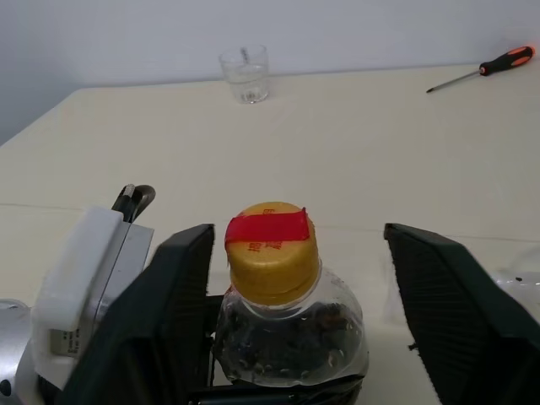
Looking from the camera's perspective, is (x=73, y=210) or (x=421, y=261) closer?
(x=421, y=261)

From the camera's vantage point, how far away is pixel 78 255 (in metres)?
0.106

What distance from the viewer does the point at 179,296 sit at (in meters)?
0.066

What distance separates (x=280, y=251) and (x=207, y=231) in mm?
22

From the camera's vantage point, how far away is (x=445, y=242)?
0.078 metres

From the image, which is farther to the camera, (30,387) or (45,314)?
(30,387)

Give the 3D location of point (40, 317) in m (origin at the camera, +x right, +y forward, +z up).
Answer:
(-0.065, 0.098, -0.034)

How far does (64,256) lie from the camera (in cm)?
10.5

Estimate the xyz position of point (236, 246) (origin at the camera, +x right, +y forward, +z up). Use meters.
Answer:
(-0.008, 0.100, -0.013)

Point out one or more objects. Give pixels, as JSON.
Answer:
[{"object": "bottle", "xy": [283, 313]}]

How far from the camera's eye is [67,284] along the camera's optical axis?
3.95 inches

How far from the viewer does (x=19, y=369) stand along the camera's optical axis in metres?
0.137

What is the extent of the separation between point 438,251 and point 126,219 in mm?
106

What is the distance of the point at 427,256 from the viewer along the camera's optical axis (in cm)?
7.8

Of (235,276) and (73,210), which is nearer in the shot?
(235,276)

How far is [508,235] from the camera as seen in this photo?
314 mm

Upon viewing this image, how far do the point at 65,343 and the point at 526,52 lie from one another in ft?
2.318
